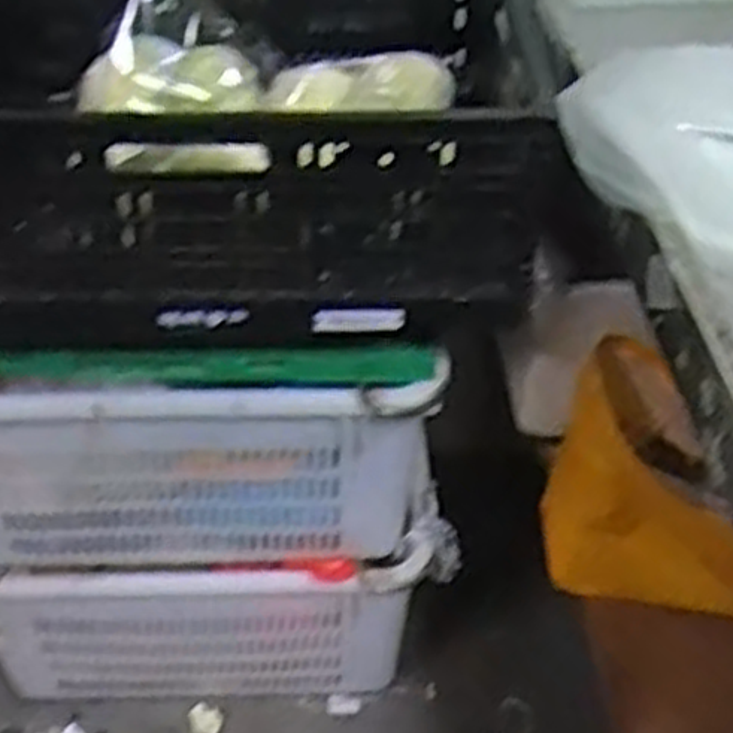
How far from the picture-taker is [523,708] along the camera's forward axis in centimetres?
145.7

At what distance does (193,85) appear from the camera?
4.024ft

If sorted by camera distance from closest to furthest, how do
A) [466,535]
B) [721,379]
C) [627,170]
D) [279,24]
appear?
[721,379]
[627,170]
[279,24]
[466,535]

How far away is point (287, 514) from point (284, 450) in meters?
0.109

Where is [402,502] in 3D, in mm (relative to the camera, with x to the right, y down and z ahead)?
(41, 155, 1260)

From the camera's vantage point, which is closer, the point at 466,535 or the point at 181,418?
the point at 181,418

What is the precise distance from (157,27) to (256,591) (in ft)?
2.102

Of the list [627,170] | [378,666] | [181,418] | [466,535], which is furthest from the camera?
[466,535]

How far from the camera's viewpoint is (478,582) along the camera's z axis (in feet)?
5.238

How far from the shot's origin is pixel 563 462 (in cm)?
112.4

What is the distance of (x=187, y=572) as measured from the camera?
1.284 m

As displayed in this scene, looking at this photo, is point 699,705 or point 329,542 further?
point 329,542

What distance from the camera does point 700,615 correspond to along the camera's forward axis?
1048mm

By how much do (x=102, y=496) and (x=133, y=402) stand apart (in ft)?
0.496

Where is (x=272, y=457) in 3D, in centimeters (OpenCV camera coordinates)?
(-10.0, 9.7, 116.8)

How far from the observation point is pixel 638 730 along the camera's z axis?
1001 millimetres

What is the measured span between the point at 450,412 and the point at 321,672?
0.430 meters

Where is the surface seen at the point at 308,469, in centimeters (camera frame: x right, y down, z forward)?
(-6.2, 11.0, 117.7)

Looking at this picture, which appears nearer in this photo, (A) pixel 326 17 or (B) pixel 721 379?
(B) pixel 721 379

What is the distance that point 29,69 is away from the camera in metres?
1.308

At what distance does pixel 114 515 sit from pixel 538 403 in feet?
1.584

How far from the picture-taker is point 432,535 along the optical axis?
1.309 metres

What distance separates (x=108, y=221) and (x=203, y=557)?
1.502 feet
